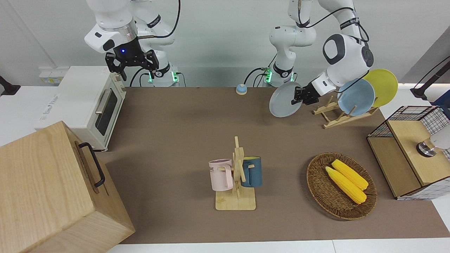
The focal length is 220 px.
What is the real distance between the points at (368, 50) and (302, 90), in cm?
26.2
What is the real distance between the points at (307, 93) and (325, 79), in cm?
11.5
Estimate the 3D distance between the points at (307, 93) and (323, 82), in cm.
11.5
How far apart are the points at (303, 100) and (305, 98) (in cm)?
1.4
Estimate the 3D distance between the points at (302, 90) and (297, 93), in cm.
2.7
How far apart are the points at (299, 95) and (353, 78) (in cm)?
23.2
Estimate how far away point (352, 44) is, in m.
0.731
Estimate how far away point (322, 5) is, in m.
0.833
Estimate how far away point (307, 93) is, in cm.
90.7
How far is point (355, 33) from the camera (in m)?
0.824
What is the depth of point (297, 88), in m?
0.910
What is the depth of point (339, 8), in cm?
81.9
